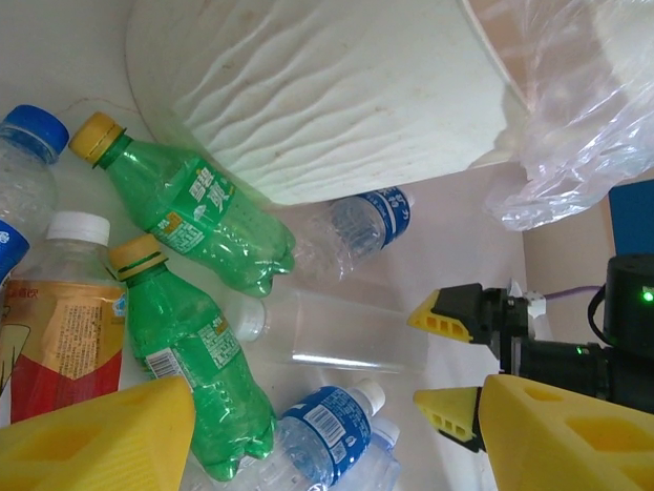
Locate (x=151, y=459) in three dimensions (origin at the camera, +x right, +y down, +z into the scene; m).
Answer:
(-0.032, 0.039, 0.075)

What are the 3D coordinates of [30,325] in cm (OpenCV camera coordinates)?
(-14.3, 3.9, 19.8)

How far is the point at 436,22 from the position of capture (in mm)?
141

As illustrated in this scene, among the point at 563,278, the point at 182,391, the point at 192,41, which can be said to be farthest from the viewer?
the point at 563,278

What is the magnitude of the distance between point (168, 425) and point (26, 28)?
29.1 cm

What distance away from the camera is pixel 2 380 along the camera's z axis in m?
0.189

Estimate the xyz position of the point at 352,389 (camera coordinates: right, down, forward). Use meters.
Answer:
(0.022, 0.125, 0.359)

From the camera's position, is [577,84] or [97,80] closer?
[577,84]

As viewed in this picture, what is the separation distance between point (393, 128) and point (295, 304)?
0.162m

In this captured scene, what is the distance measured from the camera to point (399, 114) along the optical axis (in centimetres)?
18.3

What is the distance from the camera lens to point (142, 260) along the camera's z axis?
247 millimetres

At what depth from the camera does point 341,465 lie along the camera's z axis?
0.302m

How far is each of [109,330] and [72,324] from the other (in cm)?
1.9

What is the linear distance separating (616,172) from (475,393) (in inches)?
10.40

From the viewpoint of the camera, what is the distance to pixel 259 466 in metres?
0.292

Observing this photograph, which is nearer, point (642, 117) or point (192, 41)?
point (642, 117)

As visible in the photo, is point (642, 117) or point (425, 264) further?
point (425, 264)

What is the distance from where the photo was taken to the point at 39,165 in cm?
22.2

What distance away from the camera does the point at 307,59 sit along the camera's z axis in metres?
0.181

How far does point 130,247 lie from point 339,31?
0.170m

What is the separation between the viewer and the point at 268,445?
274 mm

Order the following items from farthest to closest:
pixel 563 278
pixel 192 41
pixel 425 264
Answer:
pixel 563 278 → pixel 425 264 → pixel 192 41

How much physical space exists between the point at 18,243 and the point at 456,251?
50.0 centimetres
